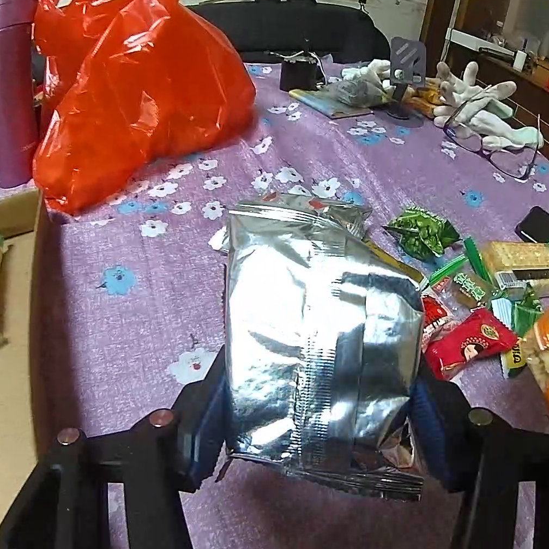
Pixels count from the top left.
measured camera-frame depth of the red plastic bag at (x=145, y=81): 22.8 cm
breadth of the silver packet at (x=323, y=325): 5.8 cm
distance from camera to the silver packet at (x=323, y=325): 9.3 cm
